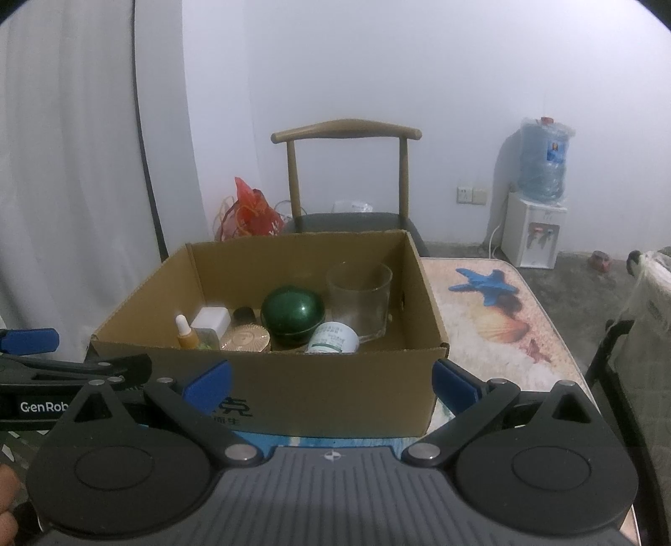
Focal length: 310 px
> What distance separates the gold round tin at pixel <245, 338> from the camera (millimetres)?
About 328 mm
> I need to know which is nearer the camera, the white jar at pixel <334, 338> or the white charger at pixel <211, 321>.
The white jar
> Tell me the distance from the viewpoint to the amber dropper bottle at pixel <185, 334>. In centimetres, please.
About 27.8 cm
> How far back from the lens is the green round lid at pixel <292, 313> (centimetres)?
About 36.5 cm
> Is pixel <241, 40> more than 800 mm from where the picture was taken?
Yes
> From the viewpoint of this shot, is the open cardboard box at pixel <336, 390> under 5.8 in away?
No
